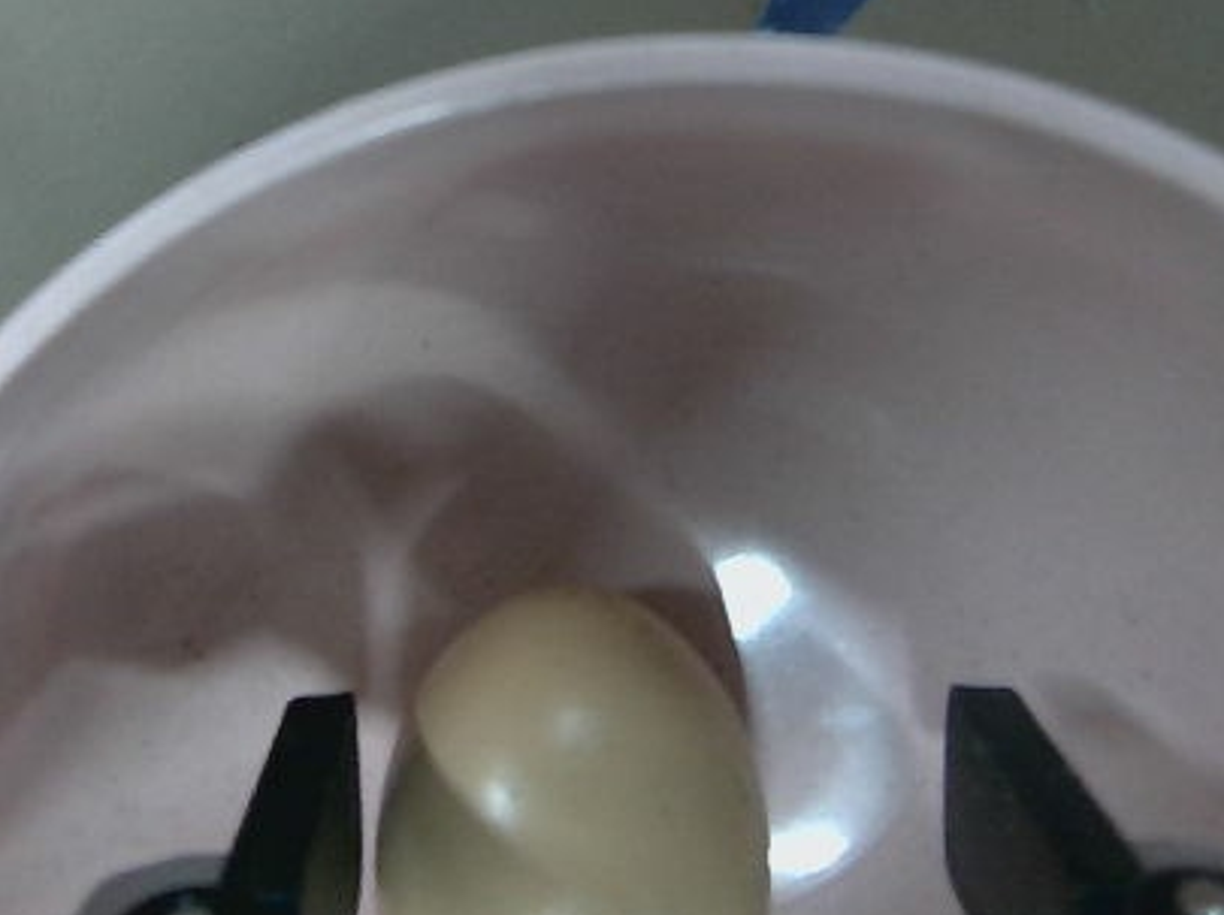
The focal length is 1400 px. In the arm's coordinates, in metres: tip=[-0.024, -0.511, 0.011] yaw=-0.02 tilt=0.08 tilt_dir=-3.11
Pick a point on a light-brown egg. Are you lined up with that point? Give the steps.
Light-brown egg: pixel (566, 816)
Going straight down, the gripper lands at: (645, 762)
Error right in the picture: about -0.007 m
Error up in the picture: about 0.006 m, ignoring height (the point only appears below the landing spot because of the viewpoint)
Picture right, in the arm's axes = (cos(yaw), sin(yaw)) = (cos(-0.02), sin(-0.02)) = (1.000, -0.020)
Picture up, in the arm's axes = (-sin(yaw), cos(yaw)) = (0.020, 1.000)
Move = error right * picture right + error up * picture up = -0.007 * (1.000, -0.020) + 0.006 * (0.020, 1.000) = (-0.007, 0.006) m
Target = tip + move = (-0.024, -0.511) + (-0.007, 0.006) = (-0.031, -0.505) m
Distance to move = sqrt((-0.007)^2 + 0.006^2) = 0.009 m
Lined up (within 0.02 m)? 0.009 < 0.02, so yes
